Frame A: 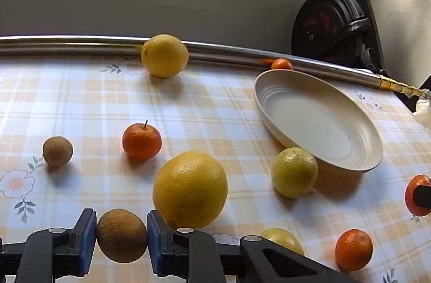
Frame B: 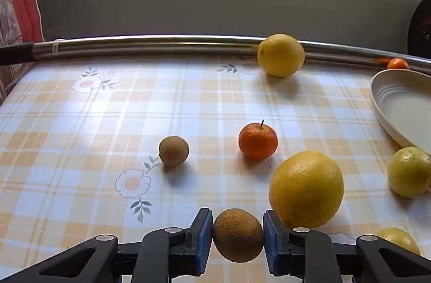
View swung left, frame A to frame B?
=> yes
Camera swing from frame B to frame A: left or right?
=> right
